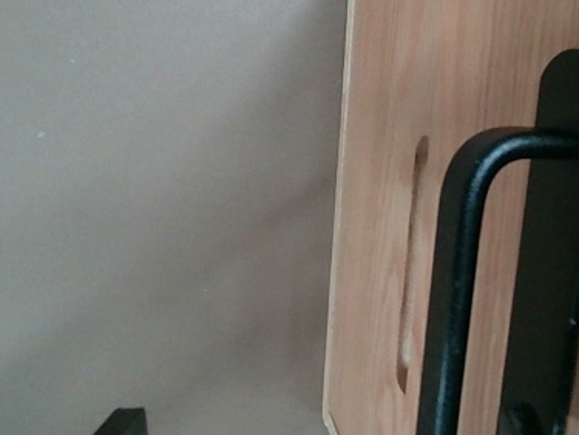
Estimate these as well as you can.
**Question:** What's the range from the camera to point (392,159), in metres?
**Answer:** 0.287 m

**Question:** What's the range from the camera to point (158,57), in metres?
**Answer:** 0.362 m

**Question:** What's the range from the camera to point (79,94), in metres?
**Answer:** 0.361 m

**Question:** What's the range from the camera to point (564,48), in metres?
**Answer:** 0.148 m

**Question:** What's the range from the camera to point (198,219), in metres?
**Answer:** 0.390 m

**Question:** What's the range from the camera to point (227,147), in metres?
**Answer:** 0.382 m

